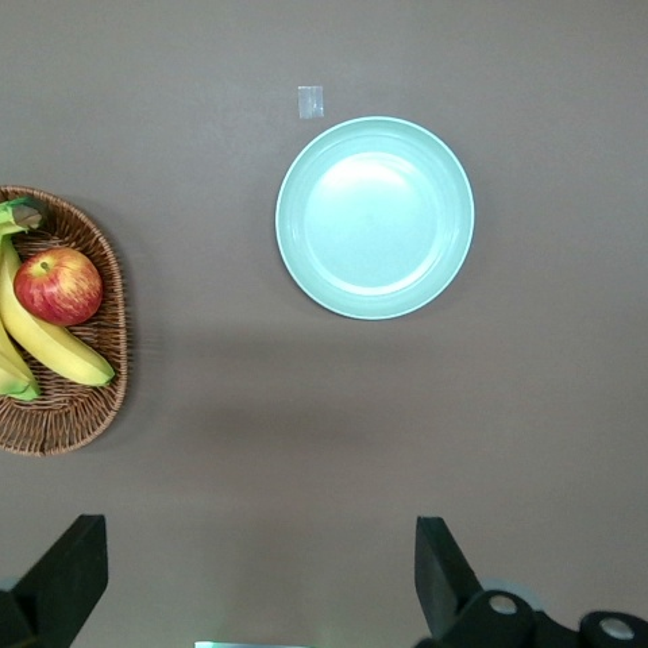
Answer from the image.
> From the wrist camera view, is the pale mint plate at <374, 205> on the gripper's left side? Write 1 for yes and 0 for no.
0
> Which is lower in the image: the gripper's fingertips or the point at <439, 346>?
the gripper's fingertips
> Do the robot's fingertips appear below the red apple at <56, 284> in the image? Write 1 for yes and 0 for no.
1
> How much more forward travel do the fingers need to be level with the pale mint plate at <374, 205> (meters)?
0.385 meters
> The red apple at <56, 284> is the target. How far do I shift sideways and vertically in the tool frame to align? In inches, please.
left: 8.4 inches, then up: 3.0 inches
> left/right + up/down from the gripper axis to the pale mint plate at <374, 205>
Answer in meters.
right: 0.090 meters, then up: 0.156 meters
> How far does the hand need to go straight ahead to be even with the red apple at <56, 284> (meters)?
0.327 meters
